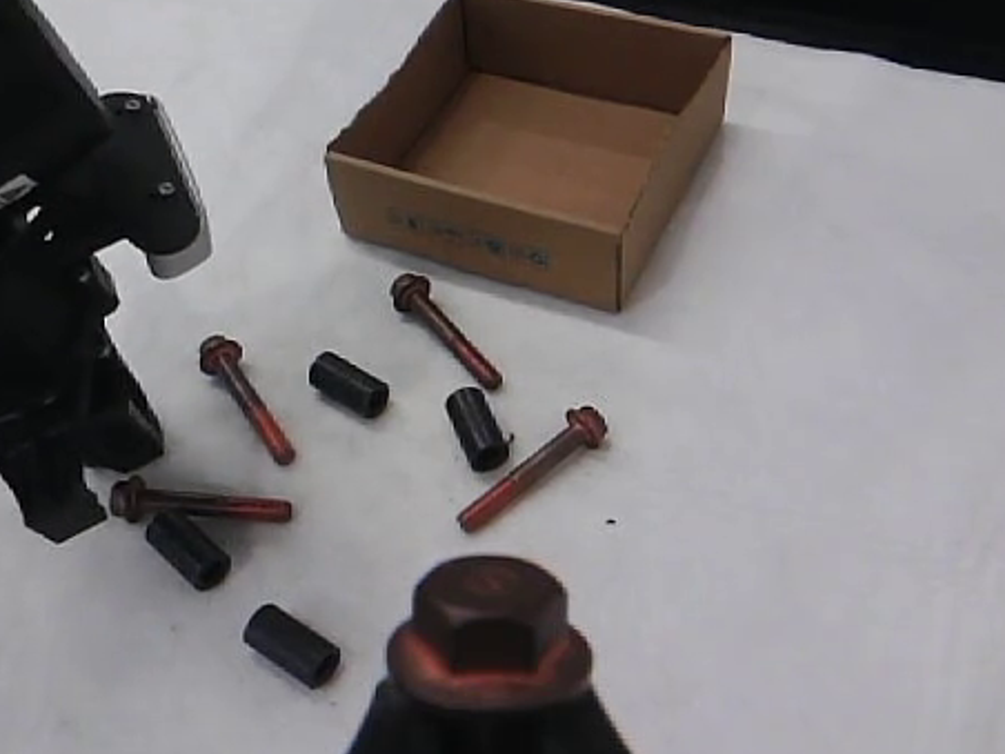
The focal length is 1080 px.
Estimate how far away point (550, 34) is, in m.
0.560
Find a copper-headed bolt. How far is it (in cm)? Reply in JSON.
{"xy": [223, 354], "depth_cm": 48.6}
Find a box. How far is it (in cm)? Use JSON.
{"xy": [528, 152], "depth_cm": 55.6}
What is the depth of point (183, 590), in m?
0.431
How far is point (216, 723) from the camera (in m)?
0.398
